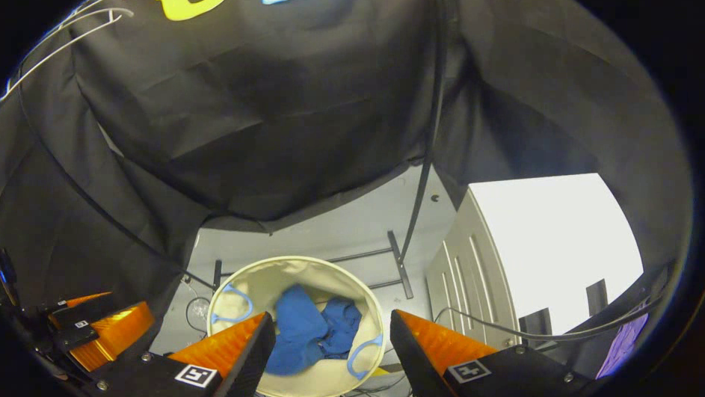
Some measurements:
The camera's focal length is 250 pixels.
How far into the scene is the surface at (155, 119), counting from the camera?
67.7 centimetres
Depth to the surface at (226, 90), please.
71.6 centimetres
So which is further, the surface at (306, 238) or the surface at (389, 273)?
the surface at (306, 238)
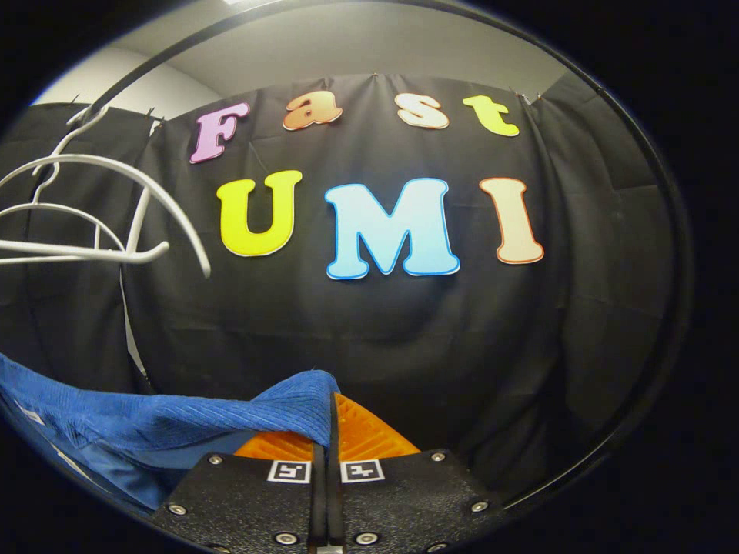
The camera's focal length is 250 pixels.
How far into the scene is the surface at (489, 196), counting from the camera?
67.1 centimetres
Depth to the surface at (322, 164), please.
73.4 centimetres
So which is further, the surface at (202, 409) or the surface at (392, 254)?
the surface at (392, 254)
